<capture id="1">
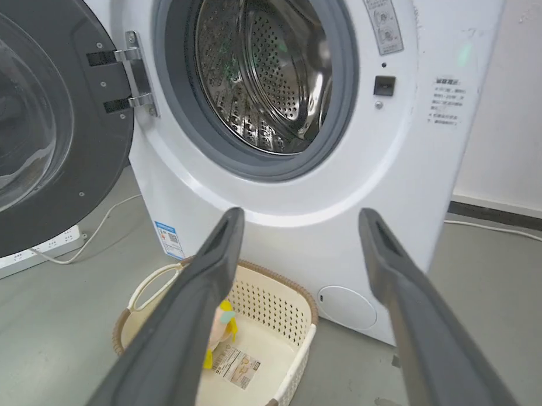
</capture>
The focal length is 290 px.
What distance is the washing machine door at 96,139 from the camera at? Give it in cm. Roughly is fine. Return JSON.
{"result_cm": 50}

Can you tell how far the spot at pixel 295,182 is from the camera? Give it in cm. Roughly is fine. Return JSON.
{"result_cm": 46}

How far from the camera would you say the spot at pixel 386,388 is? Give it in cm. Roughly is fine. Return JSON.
{"result_cm": 49}

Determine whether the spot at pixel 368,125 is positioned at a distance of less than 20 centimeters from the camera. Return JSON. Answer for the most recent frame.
{"result": false}

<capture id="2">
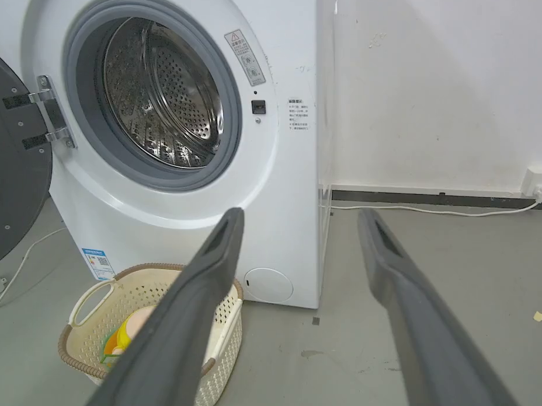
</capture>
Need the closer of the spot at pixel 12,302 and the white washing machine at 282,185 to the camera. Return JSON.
{"result": "white washing machine at 282,185"}

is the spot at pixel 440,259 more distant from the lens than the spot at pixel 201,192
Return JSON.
{"result": true}

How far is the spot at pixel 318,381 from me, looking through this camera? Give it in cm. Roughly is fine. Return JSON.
{"result_cm": 55}

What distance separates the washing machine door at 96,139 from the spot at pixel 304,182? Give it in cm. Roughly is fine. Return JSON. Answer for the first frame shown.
{"result_cm": 35}

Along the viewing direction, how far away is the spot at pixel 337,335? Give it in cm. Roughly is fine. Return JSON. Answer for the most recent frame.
{"result_cm": 63}

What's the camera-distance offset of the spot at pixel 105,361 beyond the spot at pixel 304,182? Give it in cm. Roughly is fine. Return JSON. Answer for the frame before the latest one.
{"result_cm": 13}

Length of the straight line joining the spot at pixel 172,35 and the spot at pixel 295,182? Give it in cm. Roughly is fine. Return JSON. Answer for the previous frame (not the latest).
{"result_cm": 31}

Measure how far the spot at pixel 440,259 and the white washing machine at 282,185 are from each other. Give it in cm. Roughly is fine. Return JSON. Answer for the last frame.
{"result_cm": 57}

